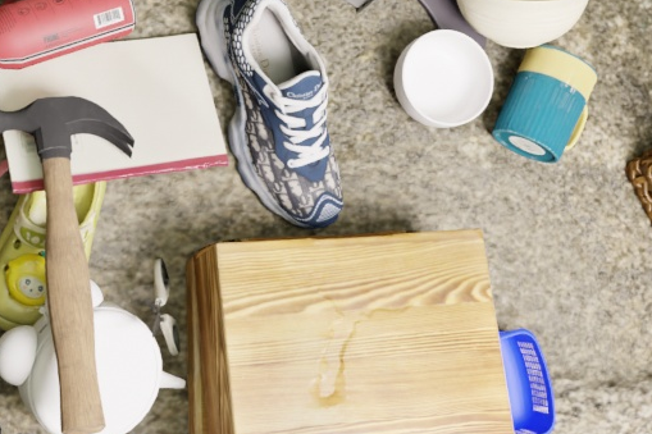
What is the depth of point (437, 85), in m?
1.23
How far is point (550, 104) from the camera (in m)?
1.25
